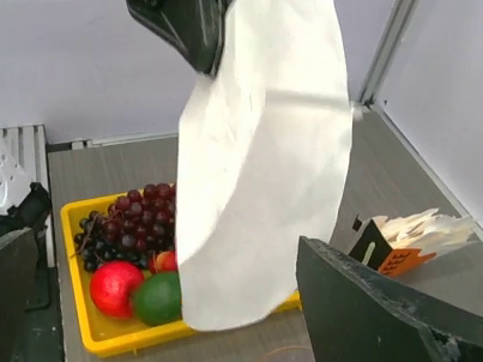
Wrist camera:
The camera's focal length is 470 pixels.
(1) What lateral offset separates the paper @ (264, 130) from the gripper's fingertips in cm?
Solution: Right by 2.8 cm.
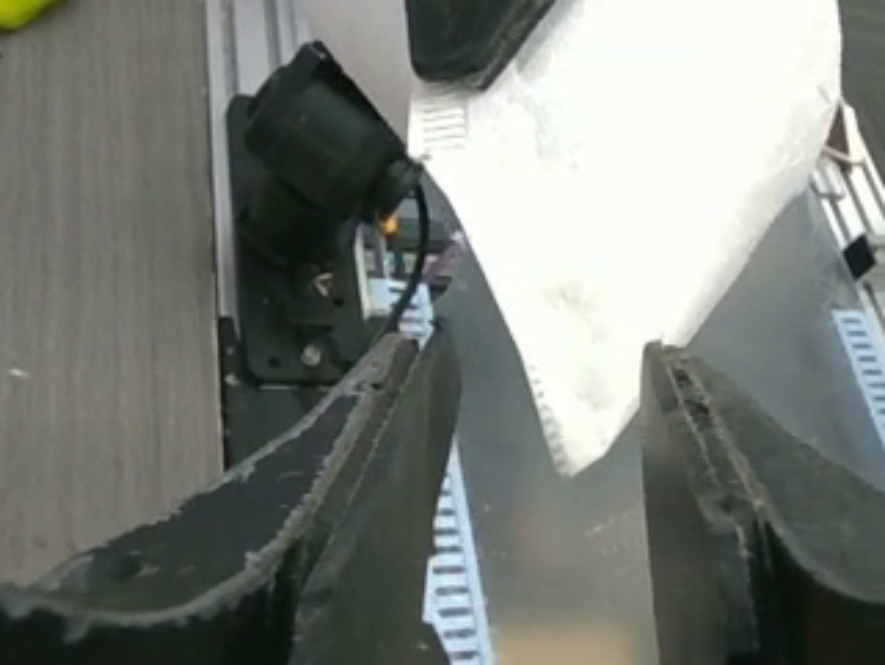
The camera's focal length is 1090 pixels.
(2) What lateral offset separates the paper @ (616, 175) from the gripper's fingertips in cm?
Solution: Right by 1.1 cm.
